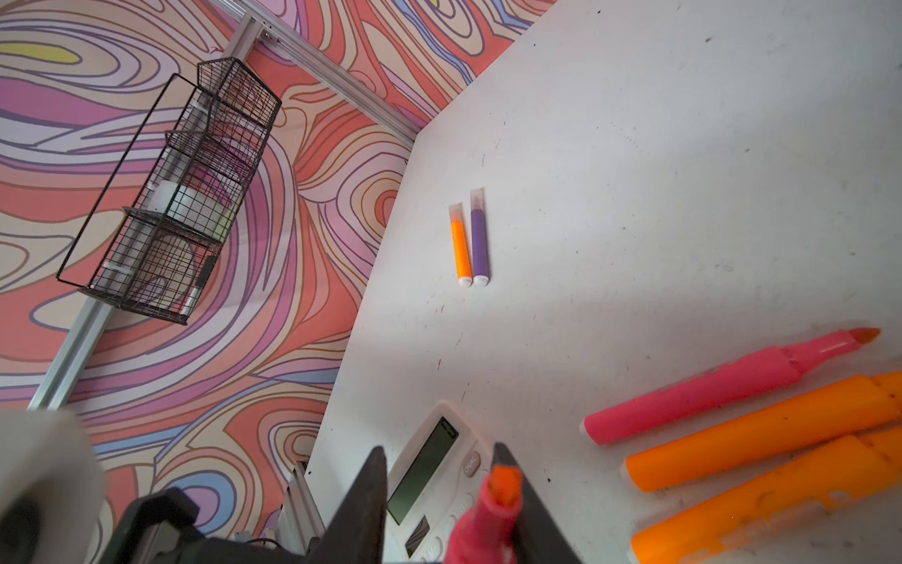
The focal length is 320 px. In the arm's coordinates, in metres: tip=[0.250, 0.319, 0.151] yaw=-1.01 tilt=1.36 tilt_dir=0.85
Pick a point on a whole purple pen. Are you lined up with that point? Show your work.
Whole purple pen: pixel (477, 194)
Going straight down, the gripper lands at: (654, 508)
Offset right in the image ≈ -0.060 m
Offset up in the image ≈ 0.318 m
Image right, in the arm's axes = (cos(yaw), sin(yaw)) = (cos(-1.01), sin(-1.01)) = (0.532, -0.847)
Image up, in the arm's axes = (-sin(yaw), cos(yaw)) = (0.847, 0.532)
Move = offset right * image right + offset up * image up = -0.060 * (0.532, -0.847) + 0.318 * (0.847, 0.532) = (0.237, 0.220) m
New position = tip + move = (0.250, 0.319) + (0.237, 0.220) = (0.487, 0.539) m
Distance to move = sqrt(0.237^2 + 0.220^2) = 0.323 m
Lined up (within 0.02 m)? 0.323 >= 0.02, so no
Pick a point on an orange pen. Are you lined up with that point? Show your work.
Orange pen: pixel (465, 275)
Going straight down, the gripper lands at: (654, 508)
Offset right in the image ≈ -0.096 m
Offset up in the image ≈ 0.214 m
Image right, in the arm's axes = (cos(yaw), sin(yaw)) = (cos(-1.01), sin(-1.01)) = (0.532, -0.847)
Image up, in the arm's axes = (-sin(yaw), cos(yaw)) = (0.847, 0.532)
Move = offset right * image right + offset up * image up = -0.096 * (0.532, -0.847) + 0.214 * (0.847, 0.532) = (0.130, 0.195) m
New position = tip + move = (0.250, 0.319) + (0.130, 0.195) = (0.380, 0.514) m
Distance to move = sqrt(0.130^2 + 0.195^2) = 0.234 m
Lined up (within 0.02 m)? 0.234 >= 0.02, so no
